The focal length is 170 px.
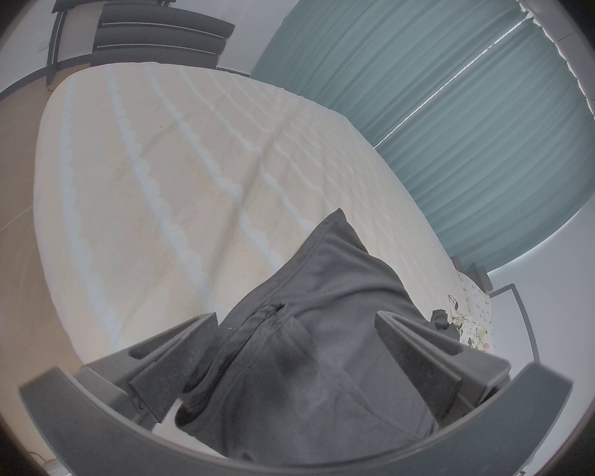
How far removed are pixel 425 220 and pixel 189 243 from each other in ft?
4.318

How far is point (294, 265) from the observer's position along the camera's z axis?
18.5 centimetres

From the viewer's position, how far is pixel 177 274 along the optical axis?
11.6 cm

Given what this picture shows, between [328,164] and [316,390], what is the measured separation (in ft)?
1.331

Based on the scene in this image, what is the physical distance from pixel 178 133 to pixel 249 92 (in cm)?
31.8

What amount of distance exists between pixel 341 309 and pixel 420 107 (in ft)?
5.359

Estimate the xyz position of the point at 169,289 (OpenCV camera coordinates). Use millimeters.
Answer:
(-95, 39, 108)

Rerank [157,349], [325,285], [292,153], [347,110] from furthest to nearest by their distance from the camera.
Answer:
[347,110] → [292,153] → [325,285] → [157,349]

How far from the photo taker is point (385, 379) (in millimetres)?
180

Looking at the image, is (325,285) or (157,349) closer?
(157,349)

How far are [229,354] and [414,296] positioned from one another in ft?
1.363

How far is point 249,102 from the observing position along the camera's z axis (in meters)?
0.330

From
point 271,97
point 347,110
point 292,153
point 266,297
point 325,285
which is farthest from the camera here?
point 347,110

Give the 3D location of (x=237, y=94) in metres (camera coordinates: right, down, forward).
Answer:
(-0.141, -0.340, 0.320)

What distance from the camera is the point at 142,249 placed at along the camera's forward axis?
0.106 m

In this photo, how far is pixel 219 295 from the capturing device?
0.130m

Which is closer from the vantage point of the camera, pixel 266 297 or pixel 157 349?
pixel 157 349

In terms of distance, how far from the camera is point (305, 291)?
0.173 m

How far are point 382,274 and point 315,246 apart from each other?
0.147 meters

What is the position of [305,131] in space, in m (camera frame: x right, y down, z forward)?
(0.023, -0.284, 0.417)

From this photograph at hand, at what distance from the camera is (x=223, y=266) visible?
143 millimetres

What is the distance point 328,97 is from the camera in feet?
4.225

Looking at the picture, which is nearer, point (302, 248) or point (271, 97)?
point (302, 248)
